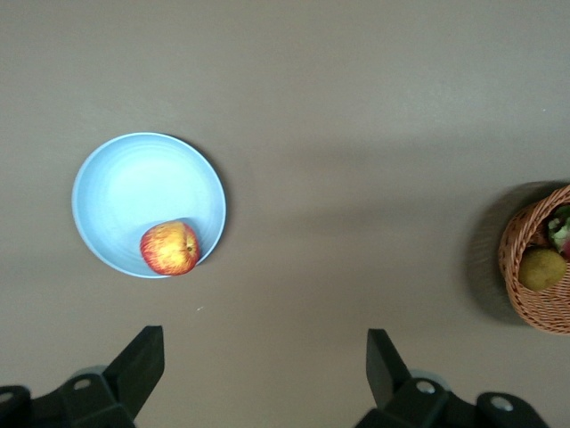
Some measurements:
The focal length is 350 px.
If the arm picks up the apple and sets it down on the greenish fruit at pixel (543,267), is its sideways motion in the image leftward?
no
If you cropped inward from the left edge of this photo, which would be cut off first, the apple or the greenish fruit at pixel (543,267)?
the apple
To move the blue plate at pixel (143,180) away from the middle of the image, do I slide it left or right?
left
